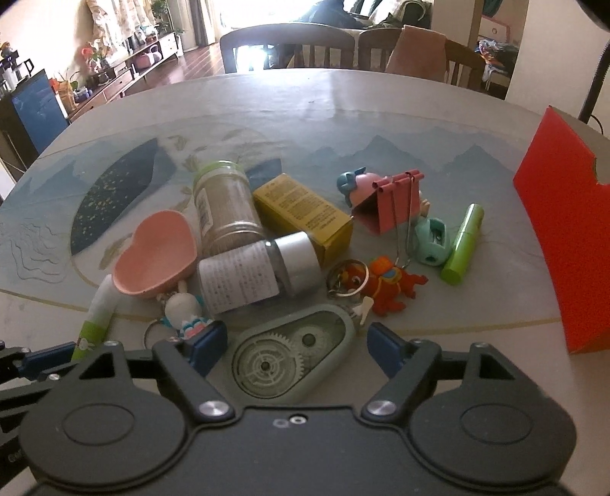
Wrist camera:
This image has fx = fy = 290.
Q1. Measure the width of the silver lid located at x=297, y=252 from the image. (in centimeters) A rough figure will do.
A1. 2cm

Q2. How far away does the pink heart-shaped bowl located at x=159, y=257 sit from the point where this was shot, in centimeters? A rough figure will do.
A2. The camera is 19cm from the pink heart-shaped bowl located at x=159, y=257.

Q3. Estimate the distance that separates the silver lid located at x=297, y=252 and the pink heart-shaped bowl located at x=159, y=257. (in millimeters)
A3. Just about 105mm.

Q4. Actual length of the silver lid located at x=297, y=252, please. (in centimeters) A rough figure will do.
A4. Around 3cm long.

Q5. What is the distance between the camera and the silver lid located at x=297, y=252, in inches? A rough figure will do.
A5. Maybe 6in.

